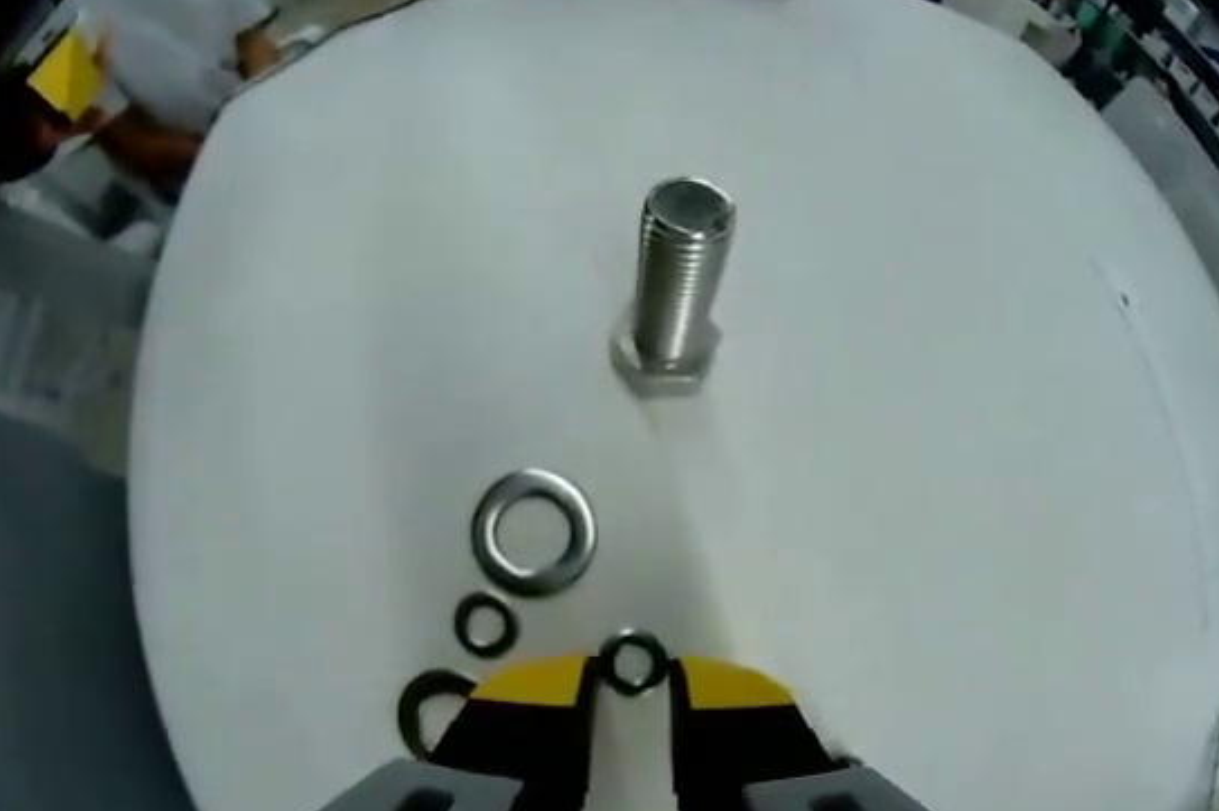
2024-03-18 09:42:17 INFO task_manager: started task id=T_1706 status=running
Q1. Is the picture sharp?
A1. No, it looks rather soft and blurry, especially in the background.

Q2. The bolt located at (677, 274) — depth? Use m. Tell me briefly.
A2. 0.092 meters.

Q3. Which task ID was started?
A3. T_1706

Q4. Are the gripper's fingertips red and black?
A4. No, they're yellow and black.

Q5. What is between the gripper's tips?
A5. It is a small, dark metal ring.

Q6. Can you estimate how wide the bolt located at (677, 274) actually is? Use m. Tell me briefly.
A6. Around 0.017 meters, I'd say.

